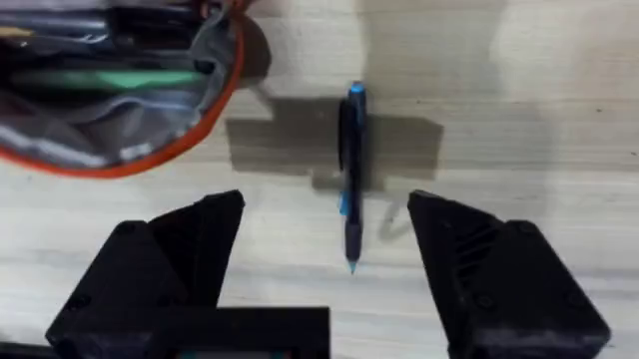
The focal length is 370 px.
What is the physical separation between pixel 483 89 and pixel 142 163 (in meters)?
0.17

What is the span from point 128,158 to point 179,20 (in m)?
0.07

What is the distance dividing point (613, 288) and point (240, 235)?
27.7 cm

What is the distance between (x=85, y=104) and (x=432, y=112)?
7.19 inches

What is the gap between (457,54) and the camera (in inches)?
7.53

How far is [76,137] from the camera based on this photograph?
0.504 feet

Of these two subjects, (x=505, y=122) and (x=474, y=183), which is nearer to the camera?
(x=505, y=122)

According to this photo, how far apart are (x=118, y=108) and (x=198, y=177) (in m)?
0.09

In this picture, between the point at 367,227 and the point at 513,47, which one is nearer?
the point at 513,47

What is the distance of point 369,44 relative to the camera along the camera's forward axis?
19.4cm

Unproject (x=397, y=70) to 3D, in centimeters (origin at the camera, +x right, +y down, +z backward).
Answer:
(4.0, -5.7, -19.9)

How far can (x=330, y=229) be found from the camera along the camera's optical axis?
0.27 metres

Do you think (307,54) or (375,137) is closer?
(307,54)

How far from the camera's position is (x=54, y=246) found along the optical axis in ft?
1.03

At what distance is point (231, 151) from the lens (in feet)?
0.79

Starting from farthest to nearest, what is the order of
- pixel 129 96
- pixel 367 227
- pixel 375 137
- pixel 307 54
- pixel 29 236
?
pixel 29 236, pixel 367 227, pixel 375 137, pixel 307 54, pixel 129 96

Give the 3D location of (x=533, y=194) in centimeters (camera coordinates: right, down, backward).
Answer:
(13.3, 1.4, -23.1)

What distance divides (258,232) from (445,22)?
0.621 feet

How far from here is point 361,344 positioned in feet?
1.11

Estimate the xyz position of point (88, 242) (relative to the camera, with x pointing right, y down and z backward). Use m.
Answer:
(-0.198, 0.058, -0.307)

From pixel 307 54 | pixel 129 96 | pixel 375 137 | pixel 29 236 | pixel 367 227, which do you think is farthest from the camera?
pixel 29 236

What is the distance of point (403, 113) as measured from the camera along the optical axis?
0.21 metres

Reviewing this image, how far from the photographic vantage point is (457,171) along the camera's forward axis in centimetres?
22.8
